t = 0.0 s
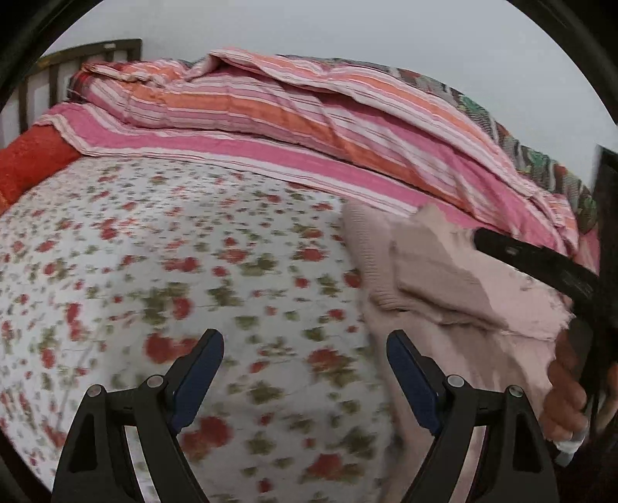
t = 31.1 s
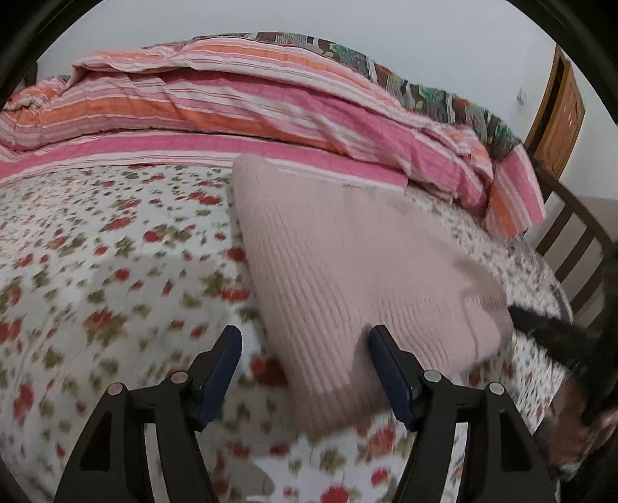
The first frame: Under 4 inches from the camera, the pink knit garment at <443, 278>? no
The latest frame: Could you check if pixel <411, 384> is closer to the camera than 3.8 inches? yes
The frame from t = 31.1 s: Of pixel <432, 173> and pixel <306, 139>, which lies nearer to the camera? pixel <306, 139>
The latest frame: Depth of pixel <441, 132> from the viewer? roughly 17.0 inches
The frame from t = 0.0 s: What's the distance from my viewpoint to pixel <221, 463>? roughly 3.7 inches
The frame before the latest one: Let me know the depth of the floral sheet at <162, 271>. roughly 6.8 inches
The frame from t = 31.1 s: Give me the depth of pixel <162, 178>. roughly 9.9 inches
